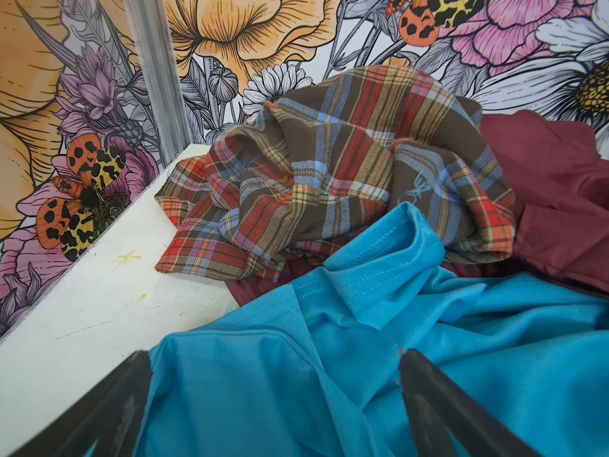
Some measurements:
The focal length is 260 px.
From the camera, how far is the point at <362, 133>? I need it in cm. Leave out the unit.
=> 21.1
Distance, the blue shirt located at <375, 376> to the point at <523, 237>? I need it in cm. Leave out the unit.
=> 12.8
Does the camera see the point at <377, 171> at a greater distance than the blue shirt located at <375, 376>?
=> Yes.
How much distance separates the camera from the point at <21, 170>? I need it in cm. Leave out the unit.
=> 21.8
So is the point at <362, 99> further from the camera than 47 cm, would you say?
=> No.
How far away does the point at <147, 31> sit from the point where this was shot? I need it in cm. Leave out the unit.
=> 34.0
